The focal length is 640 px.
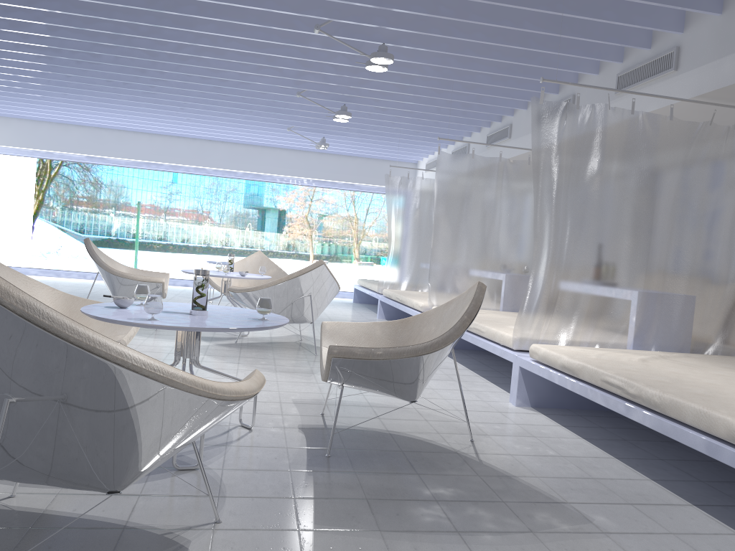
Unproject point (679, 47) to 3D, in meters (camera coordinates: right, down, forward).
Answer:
(2.05, -1.50, 4.19)

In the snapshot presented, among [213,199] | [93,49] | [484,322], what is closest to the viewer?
[484,322]

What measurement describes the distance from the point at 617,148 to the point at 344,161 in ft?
23.9

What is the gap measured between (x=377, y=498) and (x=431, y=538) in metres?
0.32

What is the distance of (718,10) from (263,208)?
955 centimetres

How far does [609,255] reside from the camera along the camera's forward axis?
156 inches

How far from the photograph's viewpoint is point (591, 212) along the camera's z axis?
3.90m

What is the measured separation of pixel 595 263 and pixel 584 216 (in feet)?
0.98

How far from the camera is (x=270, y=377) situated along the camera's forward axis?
407 cm

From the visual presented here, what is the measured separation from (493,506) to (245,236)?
10656 mm

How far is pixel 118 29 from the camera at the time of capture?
521cm

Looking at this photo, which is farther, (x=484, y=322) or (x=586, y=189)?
(x=484, y=322)

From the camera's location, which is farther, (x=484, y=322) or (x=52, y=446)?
(x=484, y=322)

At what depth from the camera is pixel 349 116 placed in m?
6.71

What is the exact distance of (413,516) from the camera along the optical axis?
2.08 meters

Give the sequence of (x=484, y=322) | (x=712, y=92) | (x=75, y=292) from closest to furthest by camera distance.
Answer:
1. (x=712, y=92)
2. (x=484, y=322)
3. (x=75, y=292)

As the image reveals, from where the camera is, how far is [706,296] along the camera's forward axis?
13.3 ft

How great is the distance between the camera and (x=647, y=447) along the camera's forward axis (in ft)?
10.4

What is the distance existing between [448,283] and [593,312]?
224 cm

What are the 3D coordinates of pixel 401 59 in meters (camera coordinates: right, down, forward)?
(0.28, -1.79, 5.26)

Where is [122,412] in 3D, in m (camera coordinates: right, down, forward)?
(-0.55, 0.31, 1.42)

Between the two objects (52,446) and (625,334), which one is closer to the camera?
(52,446)

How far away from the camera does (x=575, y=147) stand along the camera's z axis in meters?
3.88
